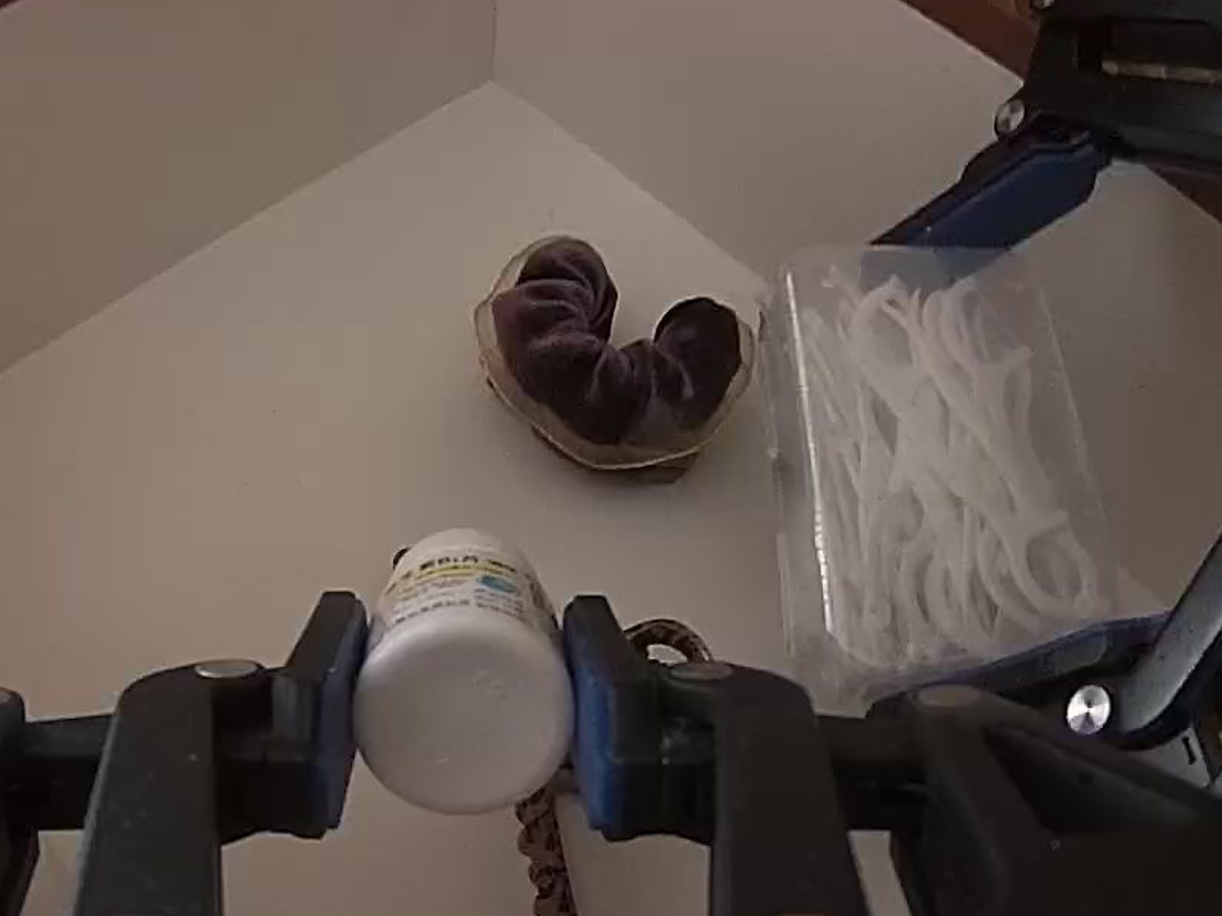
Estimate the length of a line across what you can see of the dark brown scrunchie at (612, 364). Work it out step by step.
True span ≈ 6.2 cm
Edges: (484, 301), (722, 420)
Apparent span = √((722 − 484)² + (420 − 301)²) = 266 px
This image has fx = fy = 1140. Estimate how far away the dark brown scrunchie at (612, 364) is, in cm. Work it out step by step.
Distance = focal length × true span ÷ apparent span = 1140 × 6.2 ÷ 266 = 26.6 cm
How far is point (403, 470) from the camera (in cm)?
28.3
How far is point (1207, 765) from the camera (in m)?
0.12
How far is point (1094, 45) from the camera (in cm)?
18.7
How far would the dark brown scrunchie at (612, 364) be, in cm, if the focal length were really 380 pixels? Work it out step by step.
Distance = focal length × true span ÷ apparent span = 380 × 6.2 ÷ 266 = 8.9 cm
